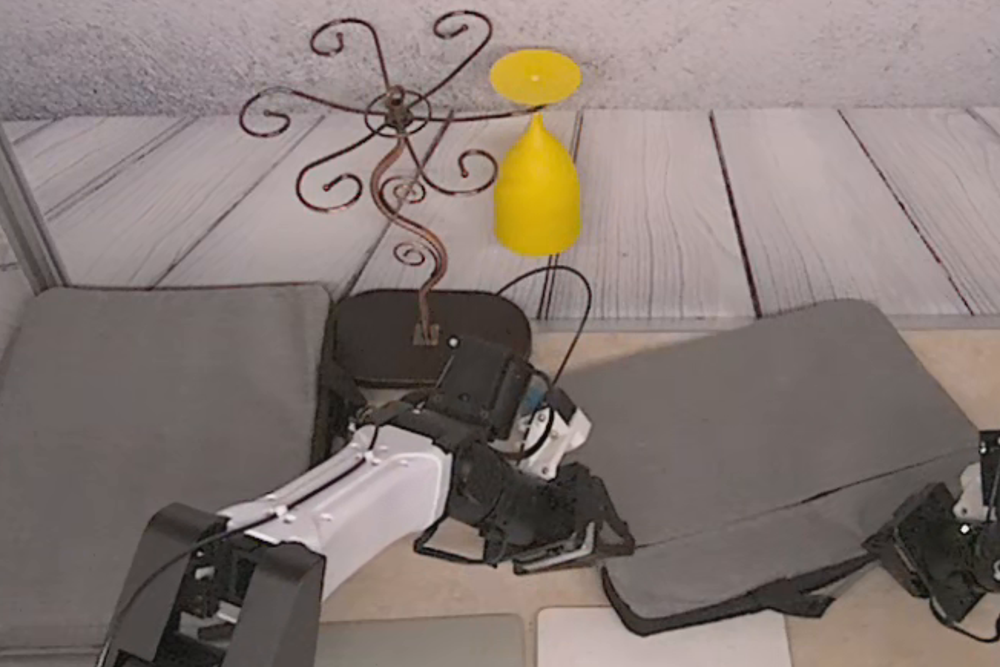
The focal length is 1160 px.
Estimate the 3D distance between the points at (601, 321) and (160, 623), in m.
0.783
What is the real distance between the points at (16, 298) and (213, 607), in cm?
71.3
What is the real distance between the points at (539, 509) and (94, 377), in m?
0.485
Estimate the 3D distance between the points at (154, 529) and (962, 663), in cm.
69.5
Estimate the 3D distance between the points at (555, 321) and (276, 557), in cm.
73.5
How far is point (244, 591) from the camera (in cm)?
59.2
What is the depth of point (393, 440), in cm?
73.7
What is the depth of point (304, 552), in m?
0.581
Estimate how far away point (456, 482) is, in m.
0.744
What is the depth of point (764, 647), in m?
0.974
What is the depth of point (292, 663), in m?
0.562
